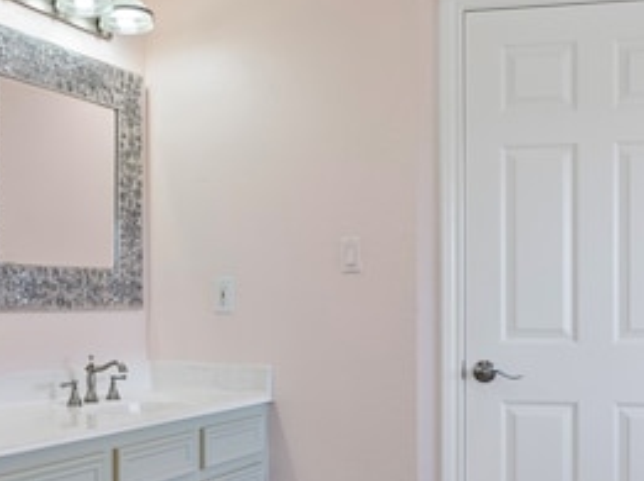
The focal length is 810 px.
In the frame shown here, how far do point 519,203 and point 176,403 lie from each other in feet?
4.09

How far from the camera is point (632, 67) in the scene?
2622 millimetres

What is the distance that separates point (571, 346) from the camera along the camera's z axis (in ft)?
8.49

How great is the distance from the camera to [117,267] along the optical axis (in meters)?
2.89

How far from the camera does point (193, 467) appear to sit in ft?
7.84

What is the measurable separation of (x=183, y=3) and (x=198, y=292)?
3.57 feet

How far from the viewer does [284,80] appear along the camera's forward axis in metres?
2.89

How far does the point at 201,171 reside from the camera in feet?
9.87

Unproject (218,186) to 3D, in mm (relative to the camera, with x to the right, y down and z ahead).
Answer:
(-387, -195, 2975)

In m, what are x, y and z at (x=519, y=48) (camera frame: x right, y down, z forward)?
(0.59, -0.58, 2.66)

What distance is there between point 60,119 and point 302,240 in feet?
3.00

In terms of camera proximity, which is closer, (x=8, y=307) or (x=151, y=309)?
(x=8, y=307)

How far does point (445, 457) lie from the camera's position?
260 cm

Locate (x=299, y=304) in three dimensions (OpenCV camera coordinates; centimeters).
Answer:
(-9, 23, 282)

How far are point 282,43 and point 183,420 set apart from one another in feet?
4.49

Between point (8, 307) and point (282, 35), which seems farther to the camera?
point (282, 35)

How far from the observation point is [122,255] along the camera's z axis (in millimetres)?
2917

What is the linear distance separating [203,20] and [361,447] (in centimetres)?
164

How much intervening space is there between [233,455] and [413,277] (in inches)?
32.1

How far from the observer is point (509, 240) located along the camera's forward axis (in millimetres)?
2636
